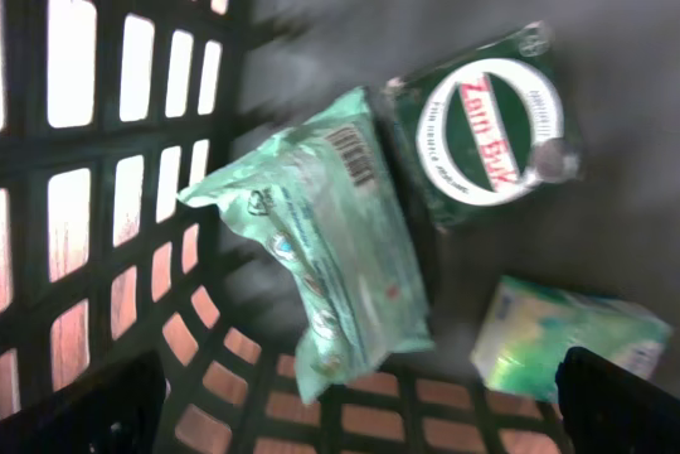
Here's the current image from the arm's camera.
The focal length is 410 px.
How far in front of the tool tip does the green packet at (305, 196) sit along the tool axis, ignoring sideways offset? 6.4cm.
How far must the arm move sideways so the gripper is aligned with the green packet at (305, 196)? Left: 1.7cm.
